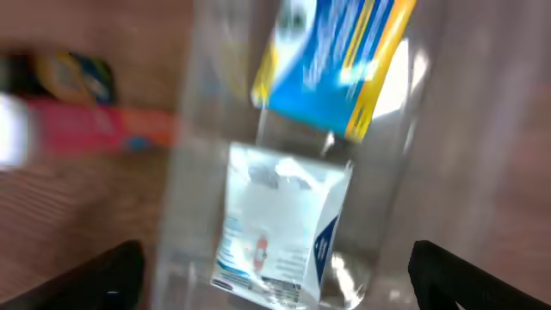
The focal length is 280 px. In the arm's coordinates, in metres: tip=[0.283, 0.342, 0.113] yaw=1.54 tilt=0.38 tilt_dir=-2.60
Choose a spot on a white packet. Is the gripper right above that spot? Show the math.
White packet: at (286, 189)
Spot straight below the gripper: (301, 196)
Error right in the image: about -0.009 m
Error up in the image: about 0.004 m
Image right, in the arm's axes = (cos(yaw), sin(yaw)) = (cos(1.54), sin(1.54)) = (0.031, 1.000)
Image up, in the arm's axes = (-sin(yaw), cos(yaw)) = (-1.000, 0.031)
Move = error right * image right + error up * image up = -0.009 * (0.031, 1.000) + 0.004 * (-1.000, 0.031) = (-0.004, -0.009) m
Goal = tip + move = (0.283, 0.342) + (-0.004, -0.009) = (0.279, 0.333) m
Distance to move = sqrt((-0.004)^2 + (-0.009)^2) = 0.010 m
Lined up (within 0.02 m)? 0.010 < 0.02, so yes
